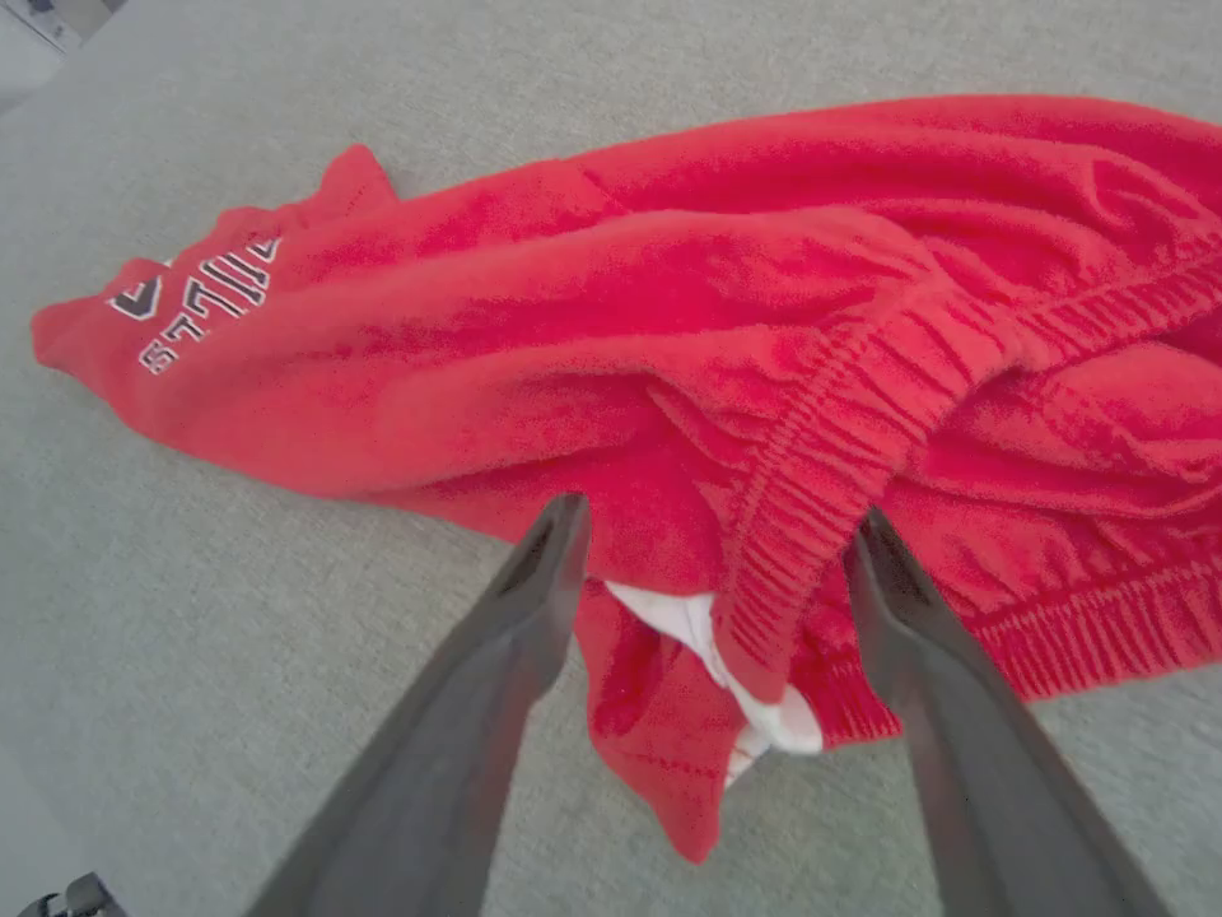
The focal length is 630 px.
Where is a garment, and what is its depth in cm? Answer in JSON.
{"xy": [765, 293], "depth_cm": 12.1}
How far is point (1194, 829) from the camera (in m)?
0.111
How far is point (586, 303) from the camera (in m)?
0.136
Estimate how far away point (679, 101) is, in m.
0.200
